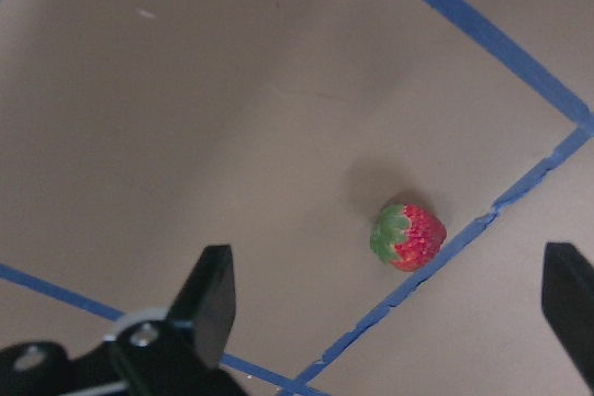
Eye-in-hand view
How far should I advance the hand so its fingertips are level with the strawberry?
70 mm.
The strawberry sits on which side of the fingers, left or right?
Right.
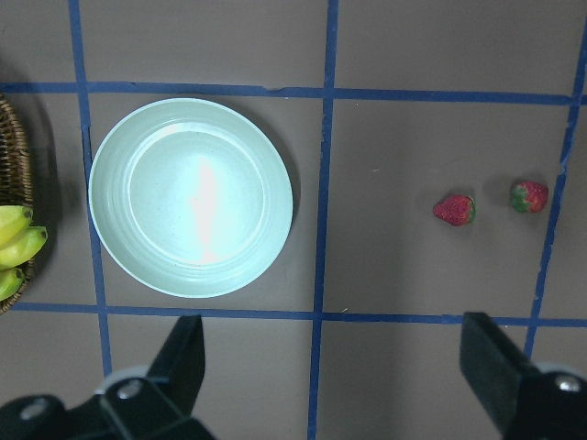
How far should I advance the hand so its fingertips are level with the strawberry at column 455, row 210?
262 mm.
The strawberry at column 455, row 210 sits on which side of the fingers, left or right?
Right.
